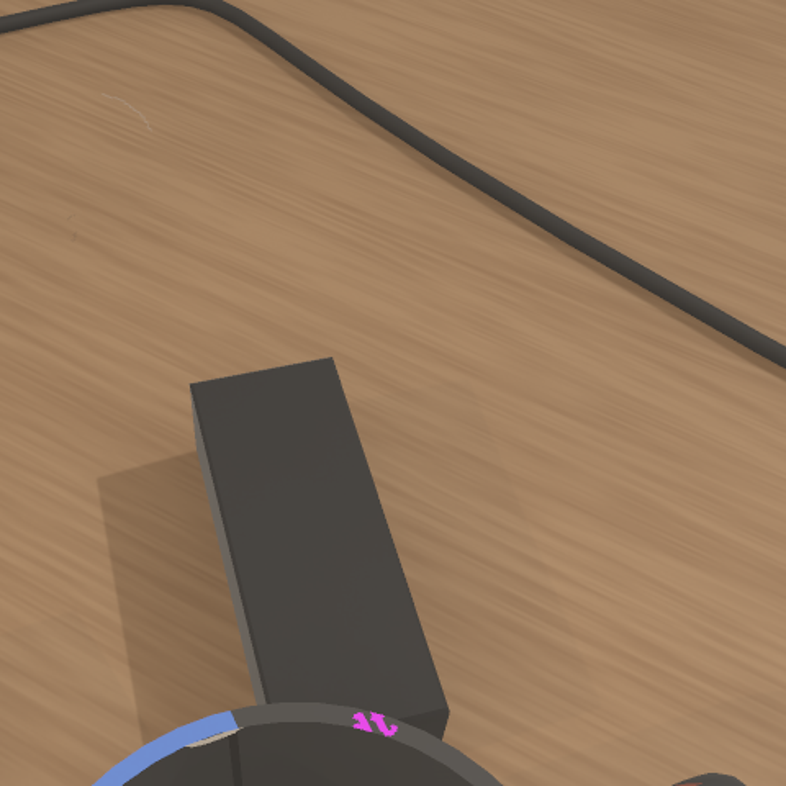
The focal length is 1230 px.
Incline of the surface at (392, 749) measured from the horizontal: 89 degrees
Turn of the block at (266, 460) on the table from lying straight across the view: 74 degrees
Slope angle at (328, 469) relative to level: 0 degrees
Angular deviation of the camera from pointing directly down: 37 degrees
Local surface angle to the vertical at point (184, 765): 0 degrees
